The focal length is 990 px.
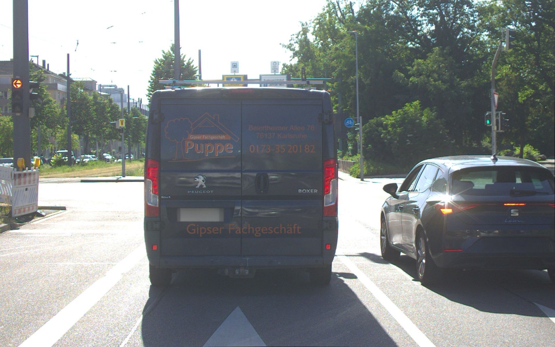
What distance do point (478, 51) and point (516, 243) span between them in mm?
60922

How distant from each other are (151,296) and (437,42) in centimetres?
6096

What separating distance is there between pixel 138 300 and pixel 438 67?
54.2m

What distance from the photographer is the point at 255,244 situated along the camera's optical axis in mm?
10242

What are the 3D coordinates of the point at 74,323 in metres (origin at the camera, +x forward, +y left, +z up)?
(8.75, 1.78, -1.35)

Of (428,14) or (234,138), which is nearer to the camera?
(234,138)

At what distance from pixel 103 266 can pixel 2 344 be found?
204 inches

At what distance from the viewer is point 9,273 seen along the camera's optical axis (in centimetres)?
1231

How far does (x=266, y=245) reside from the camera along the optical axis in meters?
10.2

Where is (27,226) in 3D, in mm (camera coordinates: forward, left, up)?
(19774, 4948, -1123)

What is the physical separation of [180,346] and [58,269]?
16.8ft

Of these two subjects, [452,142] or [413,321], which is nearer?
[413,321]

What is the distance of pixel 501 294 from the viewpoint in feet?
34.4

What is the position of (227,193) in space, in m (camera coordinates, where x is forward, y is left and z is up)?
(10.18, 0.49, -0.24)

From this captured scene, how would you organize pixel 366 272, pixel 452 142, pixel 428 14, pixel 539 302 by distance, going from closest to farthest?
pixel 539 302, pixel 366 272, pixel 452 142, pixel 428 14

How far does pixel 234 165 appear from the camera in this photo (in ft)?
33.5

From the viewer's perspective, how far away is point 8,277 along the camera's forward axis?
11.9m

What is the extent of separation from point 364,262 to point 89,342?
6167 millimetres

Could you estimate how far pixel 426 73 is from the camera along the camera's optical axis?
61092mm

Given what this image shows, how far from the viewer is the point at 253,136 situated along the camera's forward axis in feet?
33.1

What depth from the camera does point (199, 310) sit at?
30.9 ft

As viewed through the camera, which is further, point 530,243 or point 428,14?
point 428,14

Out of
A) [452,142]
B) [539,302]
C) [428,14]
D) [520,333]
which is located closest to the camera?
[520,333]
